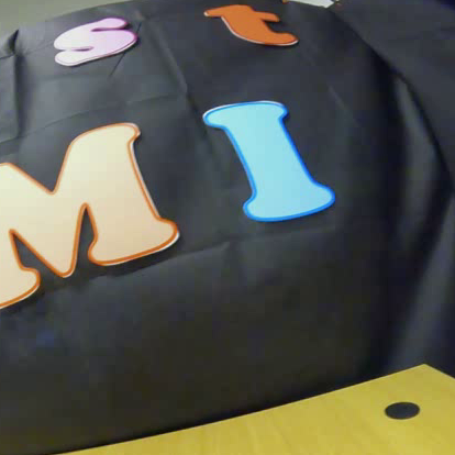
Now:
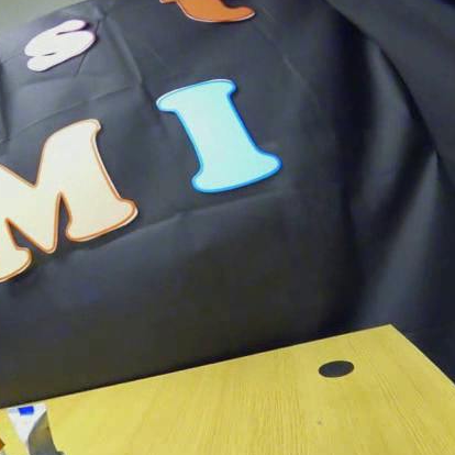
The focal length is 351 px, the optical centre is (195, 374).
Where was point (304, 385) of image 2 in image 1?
[379, 428]
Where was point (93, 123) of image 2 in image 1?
[131, 128]
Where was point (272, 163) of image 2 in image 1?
[325, 196]
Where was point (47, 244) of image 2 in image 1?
[63, 266]
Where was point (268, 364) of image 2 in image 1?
[321, 410]
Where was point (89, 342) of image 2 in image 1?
[105, 389]
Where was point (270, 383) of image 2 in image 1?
[341, 430]
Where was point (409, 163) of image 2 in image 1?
[434, 205]
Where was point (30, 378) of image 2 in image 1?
[21, 431]
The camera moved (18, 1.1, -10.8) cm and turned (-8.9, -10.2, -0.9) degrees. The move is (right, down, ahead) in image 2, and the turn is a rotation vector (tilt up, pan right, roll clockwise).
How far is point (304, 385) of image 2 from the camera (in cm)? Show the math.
Match in image 1: (379, 428)
Lens distortion: too large to triangulate
Depth by eye ≈ 51.9 cm
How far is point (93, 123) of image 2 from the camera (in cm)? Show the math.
Match in image 1: (131, 128)
Lens distortion: too large to triangulate
Depth by eye ≈ 52.1 cm
